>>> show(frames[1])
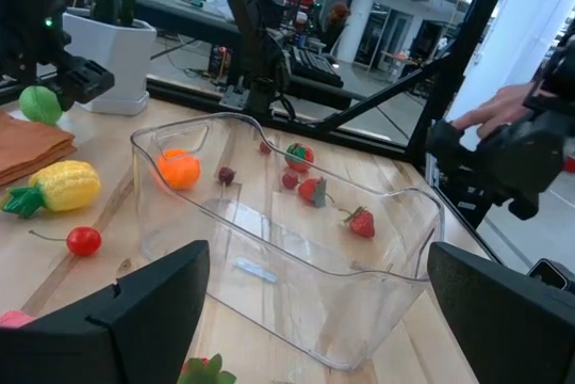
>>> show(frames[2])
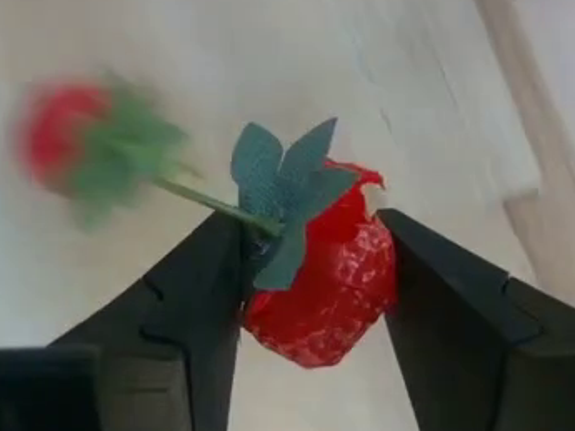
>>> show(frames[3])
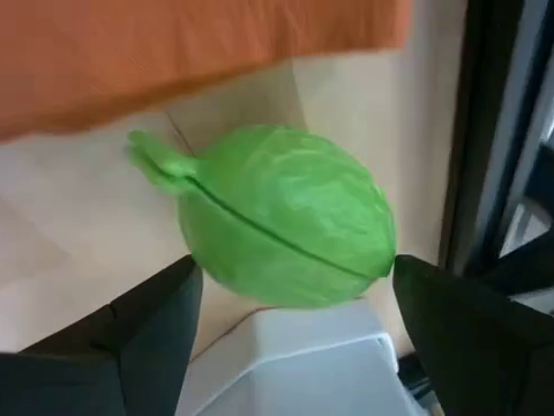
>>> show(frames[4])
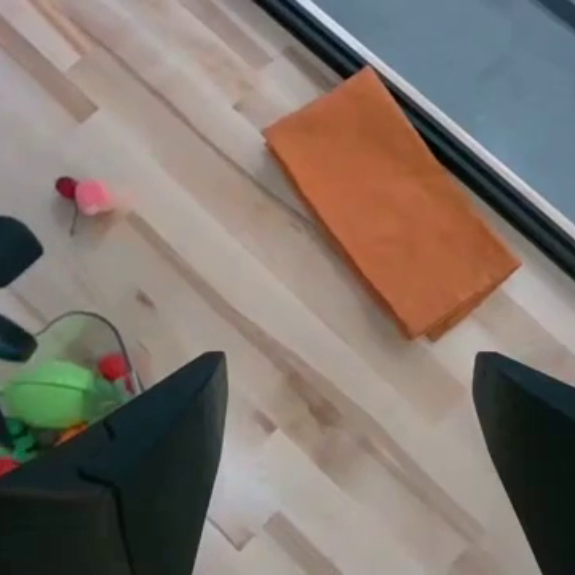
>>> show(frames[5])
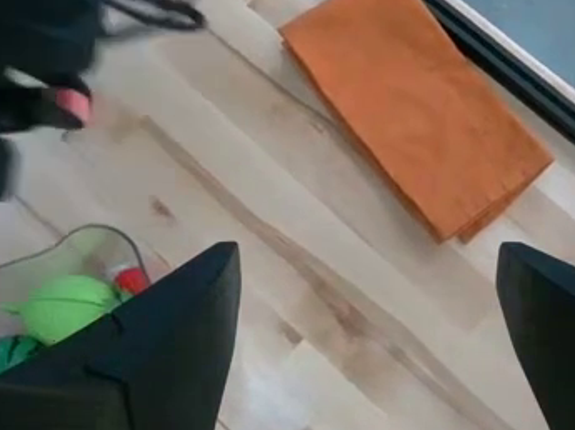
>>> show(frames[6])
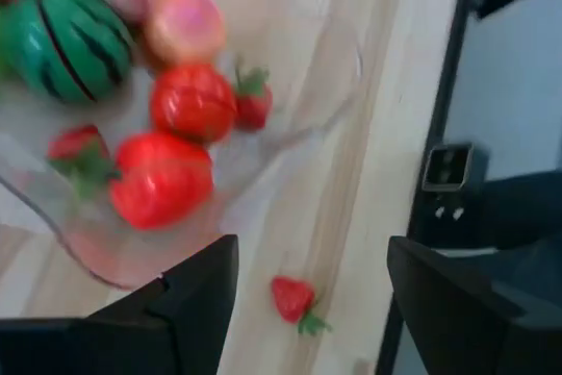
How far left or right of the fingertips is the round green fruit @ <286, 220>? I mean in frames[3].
0.8 cm to the left
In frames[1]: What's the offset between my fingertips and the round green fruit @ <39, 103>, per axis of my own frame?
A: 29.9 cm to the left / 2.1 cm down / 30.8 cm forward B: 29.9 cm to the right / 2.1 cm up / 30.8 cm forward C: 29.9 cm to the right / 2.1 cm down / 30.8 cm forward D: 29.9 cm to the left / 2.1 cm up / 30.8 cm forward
D
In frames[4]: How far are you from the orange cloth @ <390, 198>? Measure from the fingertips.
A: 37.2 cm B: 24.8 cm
A
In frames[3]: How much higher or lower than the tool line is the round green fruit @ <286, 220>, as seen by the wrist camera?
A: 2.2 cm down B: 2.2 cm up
B
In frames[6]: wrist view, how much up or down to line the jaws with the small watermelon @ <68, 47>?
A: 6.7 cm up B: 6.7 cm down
A
